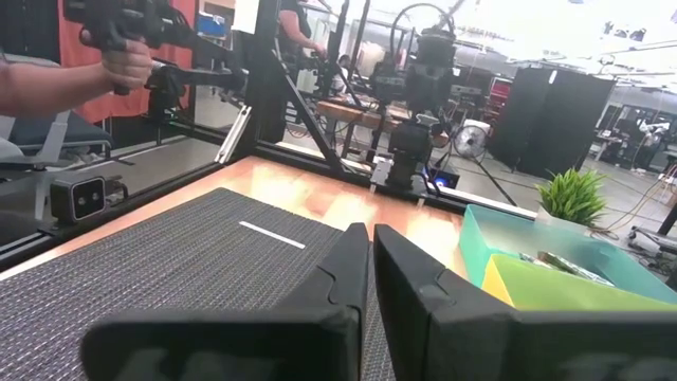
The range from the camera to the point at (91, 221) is 394 mm.
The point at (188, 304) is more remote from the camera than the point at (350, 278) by 246 mm.
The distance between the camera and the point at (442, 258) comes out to 525 mm.
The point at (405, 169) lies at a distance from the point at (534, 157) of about 4650 mm.
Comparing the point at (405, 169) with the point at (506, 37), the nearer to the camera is the point at (405, 169).
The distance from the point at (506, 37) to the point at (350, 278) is 5166 mm.
